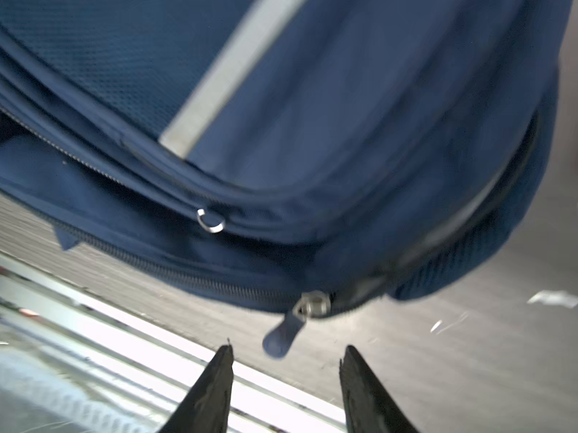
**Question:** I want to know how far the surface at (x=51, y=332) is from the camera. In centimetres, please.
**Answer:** Its depth is about 25 centimetres.

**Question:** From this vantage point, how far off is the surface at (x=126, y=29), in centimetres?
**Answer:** Around 8 centimetres.

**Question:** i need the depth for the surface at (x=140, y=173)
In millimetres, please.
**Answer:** Roughly 97 millimetres from the viewpoint.

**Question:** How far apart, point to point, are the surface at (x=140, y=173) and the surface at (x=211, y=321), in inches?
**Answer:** The distance is about 7 inches.

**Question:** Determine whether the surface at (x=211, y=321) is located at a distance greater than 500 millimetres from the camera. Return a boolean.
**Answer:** False

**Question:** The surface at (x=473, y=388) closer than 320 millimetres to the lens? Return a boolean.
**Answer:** True

